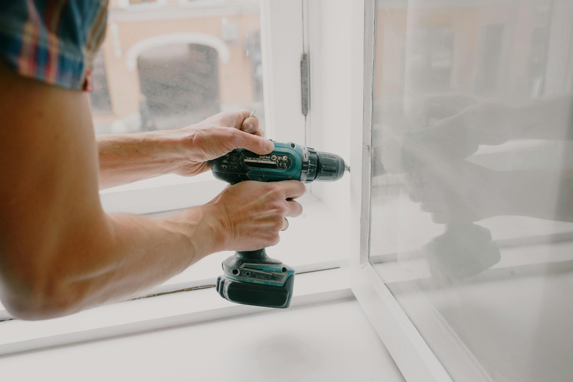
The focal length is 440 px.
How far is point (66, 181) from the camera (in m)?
0.350
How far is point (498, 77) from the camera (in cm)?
37.5
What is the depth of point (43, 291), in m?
0.366
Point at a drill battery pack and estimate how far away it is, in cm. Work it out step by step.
Location: (256, 292)
Edge pixels: (216, 289), (292, 295)
Span in pixels = √((292 − 216)² + (295 − 289)²) = 76 px
True span ≈ 10.5 cm
Depth = focal length × true span ÷ span in pixels = 440 × 10.5 ÷ 76 = 60.8 cm
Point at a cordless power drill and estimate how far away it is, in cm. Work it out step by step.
Location: (257, 264)
Edge pixels: (247, 304), (289, 142)
Span in pixels = √((289 − 247)² + (304 − 142)²) = 167 px
True span ≈ 23.6 cm
Depth = focal length × true span ÷ span in pixels = 440 × 23.6 ÷ 167 = 62.2 cm
